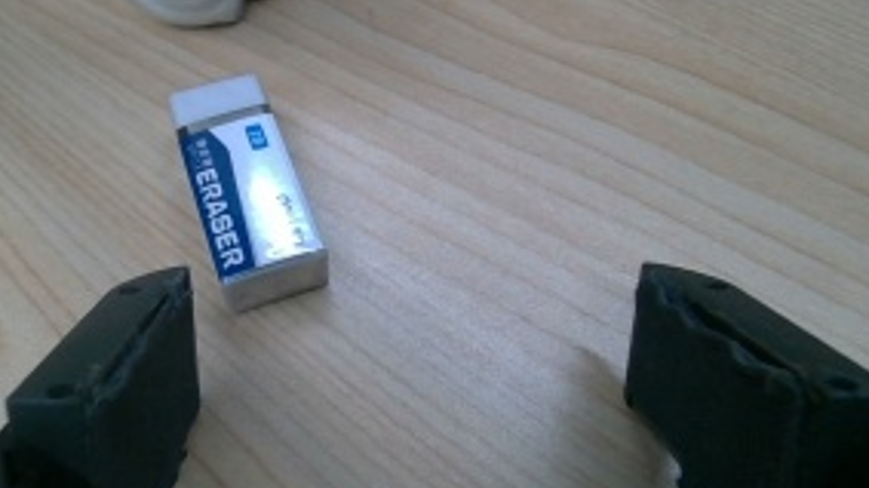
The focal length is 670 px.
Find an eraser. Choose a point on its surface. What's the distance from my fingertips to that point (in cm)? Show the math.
Where the fingertips would meet: at (408, 299), depth ≈ 11.2 cm
Eraser: at (250, 210), depth ≈ 10.7 cm
Ahead = object depth - fingertip depth = 10.7 - 11.2 = -0.5 cm
Right of the fingertips ≈ -2.6 cm
Down from the fingertips ≈ -1.5 cm
Distance = √(ahead² + right² + down²) = √((-0.5)² + (-2.6)² + (-1.5)²) = 3.0 cm
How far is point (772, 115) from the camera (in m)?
0.135
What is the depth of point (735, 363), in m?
0.068
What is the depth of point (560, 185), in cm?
12.5
